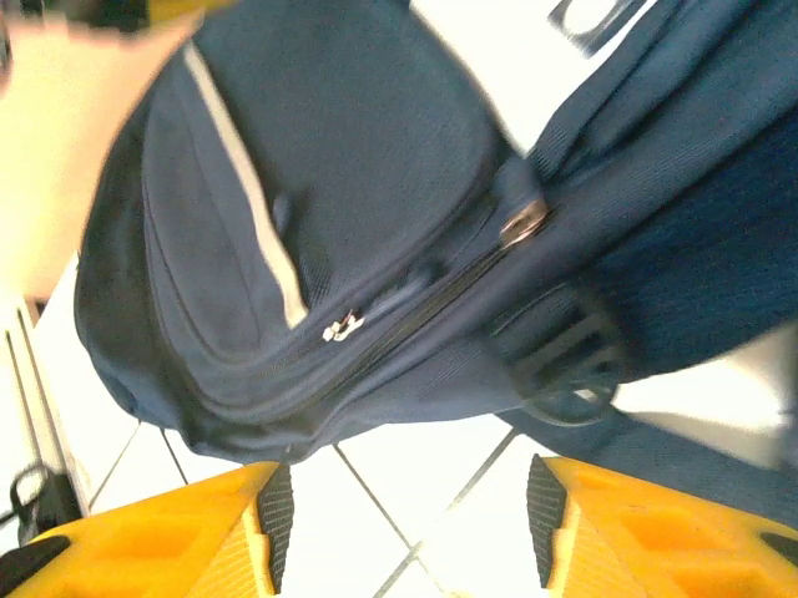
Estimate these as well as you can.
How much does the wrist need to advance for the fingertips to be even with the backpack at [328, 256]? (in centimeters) Roughly 11.1 centimeters.
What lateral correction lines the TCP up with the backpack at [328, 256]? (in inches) Left by 1.2 inches.
